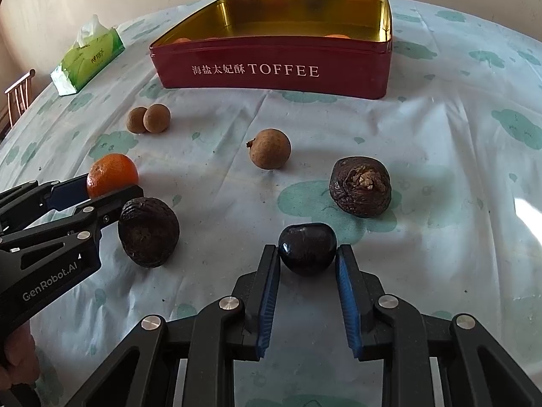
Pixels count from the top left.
Would a finger opening of 10 millimeters be too small for the small dark glossy fruit @ (306, 246)? Reply YES or NO. -> YES.
The smaller wrinkled dark brown fruit @ (360, 182) stays put; if you carried the bright orange mandarin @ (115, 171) there, would you move it right or left across the image? -> Right.
which way does the small dark glossy fruit @ (306, 246) move in the image to get to the bright orange mandarin, up or down? -> Up.
